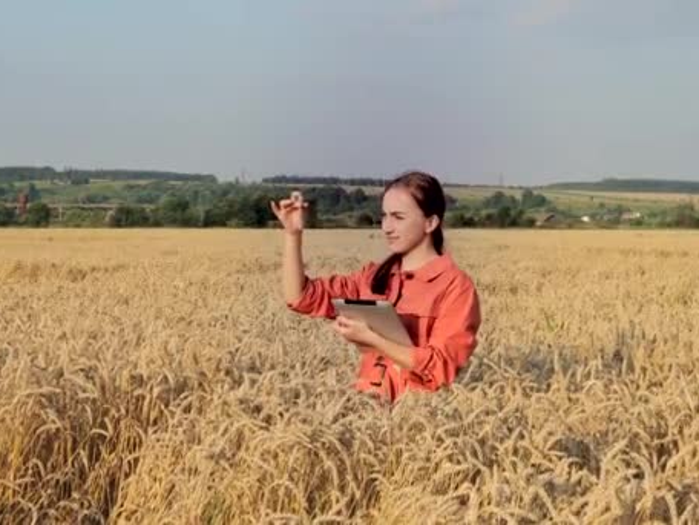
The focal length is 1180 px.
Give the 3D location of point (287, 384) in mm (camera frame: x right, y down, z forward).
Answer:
(-261, 513, 4951)

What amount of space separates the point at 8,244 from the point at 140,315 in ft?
104

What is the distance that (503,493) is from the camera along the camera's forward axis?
3.41m

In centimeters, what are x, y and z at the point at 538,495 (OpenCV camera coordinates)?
(55, 67, 344)

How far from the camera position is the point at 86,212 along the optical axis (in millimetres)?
68722

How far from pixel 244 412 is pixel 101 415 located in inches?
33.7

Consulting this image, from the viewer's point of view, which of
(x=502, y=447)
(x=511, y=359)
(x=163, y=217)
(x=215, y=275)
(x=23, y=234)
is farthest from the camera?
(x=163, y=217)

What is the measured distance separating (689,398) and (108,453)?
2.48m

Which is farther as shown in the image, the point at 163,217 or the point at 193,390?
the point at 163,217

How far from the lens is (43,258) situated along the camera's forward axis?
99.0 feet

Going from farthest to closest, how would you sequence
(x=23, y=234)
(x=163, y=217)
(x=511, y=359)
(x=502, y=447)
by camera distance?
1. (x=163, y=217)
2. (x=23, y=234)
3. (x=511, y=359)
4. (x=502, y=447)

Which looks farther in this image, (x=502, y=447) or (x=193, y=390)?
(x=193, y=390)

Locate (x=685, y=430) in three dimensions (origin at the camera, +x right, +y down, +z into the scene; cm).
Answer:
(127, 63, 449)

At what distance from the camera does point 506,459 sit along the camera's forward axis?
12.3 ft

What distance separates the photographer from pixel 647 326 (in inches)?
364

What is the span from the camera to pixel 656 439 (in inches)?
183

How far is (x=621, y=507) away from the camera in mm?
3270

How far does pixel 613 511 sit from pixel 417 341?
151 cm

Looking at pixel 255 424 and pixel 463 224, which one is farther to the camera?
pixel 463 224

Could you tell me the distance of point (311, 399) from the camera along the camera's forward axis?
4.66 metres

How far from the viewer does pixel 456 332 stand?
441 cm

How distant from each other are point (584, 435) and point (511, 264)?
77.3 feet

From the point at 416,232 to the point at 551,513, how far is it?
1.41 m
